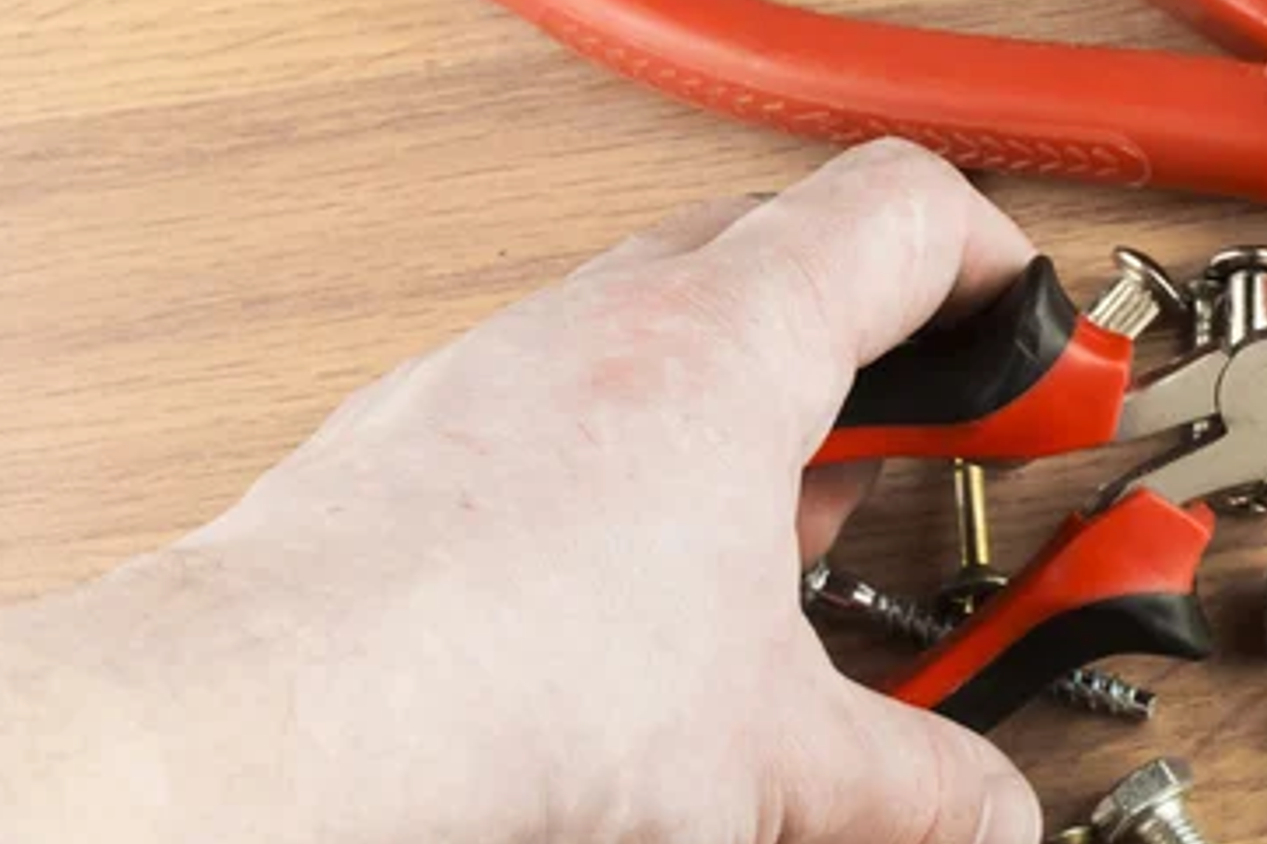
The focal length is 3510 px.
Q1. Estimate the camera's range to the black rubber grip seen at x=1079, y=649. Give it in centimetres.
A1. roughly 44.7 centimetres

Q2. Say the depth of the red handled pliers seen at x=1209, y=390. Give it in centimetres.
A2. roughly 44.7 centimetres

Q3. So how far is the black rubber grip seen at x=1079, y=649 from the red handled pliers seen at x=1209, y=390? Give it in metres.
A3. roughly 0.037 metres

